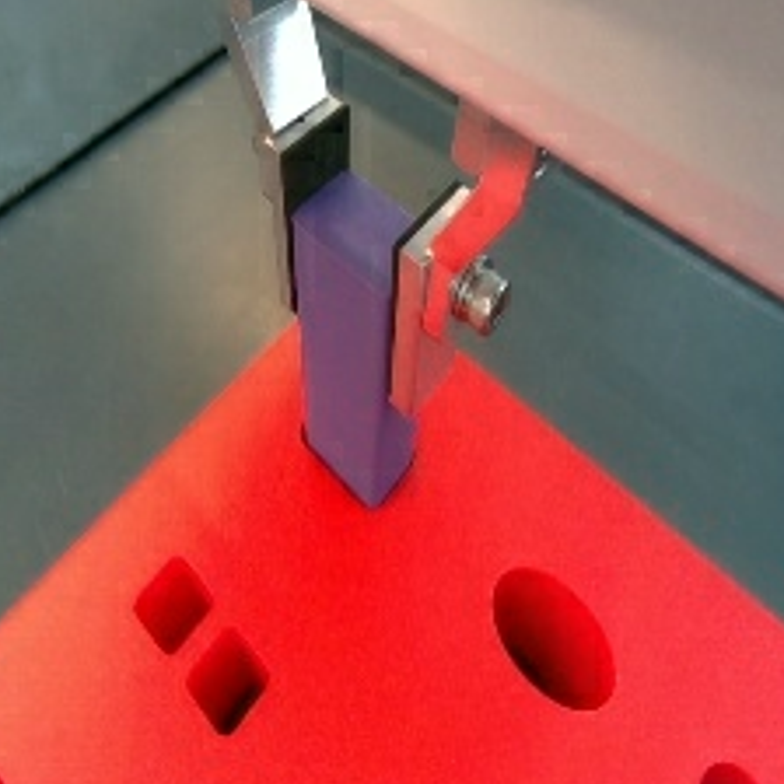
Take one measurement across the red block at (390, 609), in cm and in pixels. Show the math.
True size ≈ 22.1 cm
Opposite edges: (15, 609), (764, 609)
Size in pixels = 764 − 15 = 749 px
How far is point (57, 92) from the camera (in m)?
0.325
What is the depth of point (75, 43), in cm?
32.9
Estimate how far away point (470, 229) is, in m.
0.106
